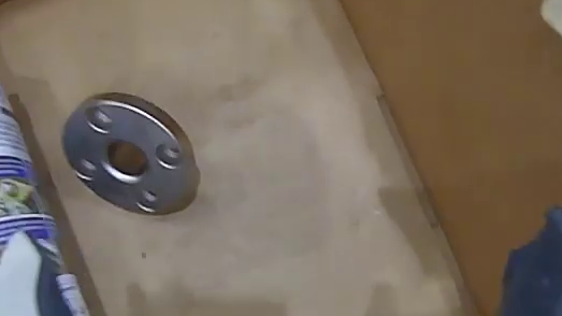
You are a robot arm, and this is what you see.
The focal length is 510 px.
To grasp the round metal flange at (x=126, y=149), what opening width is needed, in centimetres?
Just about 6.0 centimetres.
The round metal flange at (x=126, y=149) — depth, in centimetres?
That's 21.6 centimetres.
